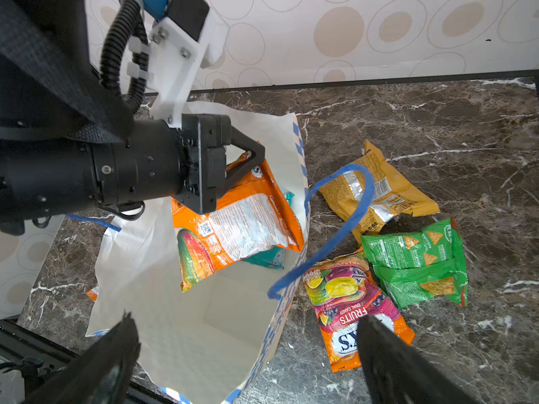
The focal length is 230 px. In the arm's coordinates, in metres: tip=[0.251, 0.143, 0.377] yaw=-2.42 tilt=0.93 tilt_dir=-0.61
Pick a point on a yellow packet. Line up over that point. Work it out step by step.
Yellow packet: at (398, 198)
Where the gripper would land: (305, 313)
Error right in the picture ≈ 0.180 m
Error up in the picture ≈ 0.171 m
Picture right, in the arm's axes = (cos(yaw), sin(yaw)) = (cos(-2.42), sin(-2.42)) = (-0.751, -0.661)
Picture up, in the arm's axes = (-sin(yaw), cos(yaw)) = (0.661, -0.751)
Move = error right × picture right + error up × picture up = 0.180 × (-0.751, -0.661) + 0.171 × (0.661, -0.751) = (-0.022, -0.247) m
Goal = tip + move = (0.251, 0.143) + (-0.022, -0.247) = (0.229, -0.104) m
Distance to move = √((-0.022)² + (-0.247)²) = 0.248 m
Lined up to begin with (within 0.02 m)? 0.248 ≥ 0.02, so no
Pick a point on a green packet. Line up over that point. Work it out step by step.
Green packet: at (418, 261)
Where the gripper would land: (305, 313)
Error right in the picture ≈ 0.179 m
Error up in the picture ≈ 0.067 m
Picture right, in the arm's axes = (cos(yaw), sin(yaw)) = (cos(-2.42), sin(-2.42)) = (-0.751, -0.661)
Picture up, in the arm's axes = (-sin(yaw), cos(yaw)) = (0.661, -0.751)
Move = error right × picture right + error up × picture up = 0.179 × (-0.751, -0.661) + 0.067 × (0.661, -0.751) = (-0.090, -0.169) m
Goal = tip + move = (0.251, 0.143) + (-0.090, -0.169) = (0.161, -0.026) m
Distance to move = √((-0.090)² + (-0.169)²) = 0.191 m
Lined up to begin with (within 0.02 m)? 0.191 ≥ 0.02, so no
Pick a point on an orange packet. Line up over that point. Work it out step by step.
Orange packet: at (252, 223)
Where the gripper would land: (305, 313)
Error right in the picture ≈ -0.022 m
Error up in the picture ≈ 0.074 m
Picture right, in the arm's axes = (cos(yaw), sin(yaw)) = (cos(-2.42), sin(-2.42)) = (-0.751, -0.661)
Picture up, in the arm's axes = (-sin(yaw), cos(yaw)) = (0.661, -0.751)
Move = error right × picture right + error up × picture up = -0.022 × (-0.751, -0.661) + 0.074 × (0.661, -0.751) = (0.065, -0.041) m
Goal = tip + move = (0.251, 0.143) + (0.065, -0.041) = (0.316, 0.102) m
Distance to move = √(0.065² + (-0.041)²) = 0.077 m
Lined up to begin with (within 0.02 m)? 0.077 ≥ 0.02, so no
